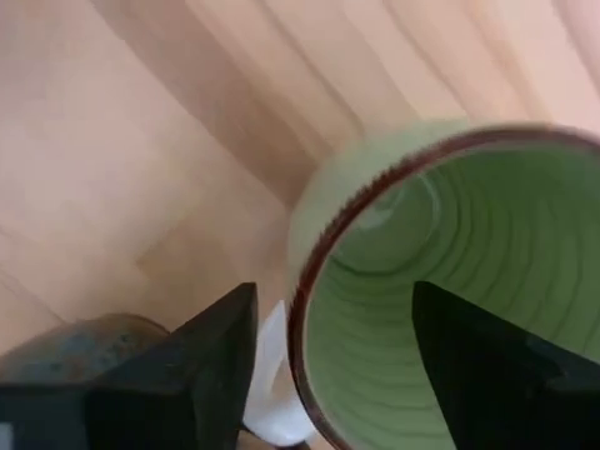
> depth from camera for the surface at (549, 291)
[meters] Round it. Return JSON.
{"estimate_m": 0.11}
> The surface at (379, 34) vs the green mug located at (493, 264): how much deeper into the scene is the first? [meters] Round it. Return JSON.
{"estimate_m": 0.04}
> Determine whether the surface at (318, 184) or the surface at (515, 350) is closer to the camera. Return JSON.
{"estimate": "surface at (515, 350)"}
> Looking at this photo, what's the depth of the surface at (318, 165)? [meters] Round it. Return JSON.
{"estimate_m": 0.18}
